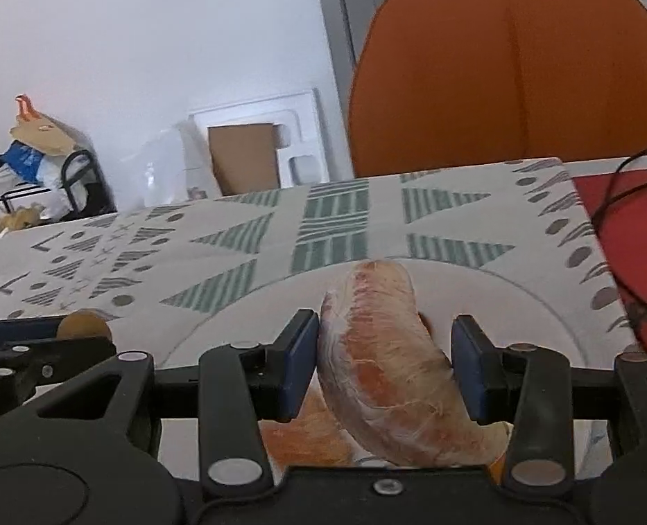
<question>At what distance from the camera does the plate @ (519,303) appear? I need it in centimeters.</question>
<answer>approximately 24.1 centimeters</answer>
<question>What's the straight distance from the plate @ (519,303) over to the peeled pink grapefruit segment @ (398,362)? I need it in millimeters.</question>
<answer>approximately 145 millimeters</answer>
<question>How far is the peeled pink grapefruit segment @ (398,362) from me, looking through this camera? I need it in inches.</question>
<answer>approximately 4.7 inches</answer>
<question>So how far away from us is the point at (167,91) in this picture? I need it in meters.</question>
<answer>approximately 1.708 meters</answer>
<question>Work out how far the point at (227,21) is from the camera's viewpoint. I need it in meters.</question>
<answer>approximately 1.544 meters</answer>
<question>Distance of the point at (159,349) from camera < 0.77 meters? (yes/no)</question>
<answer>yes</answer>
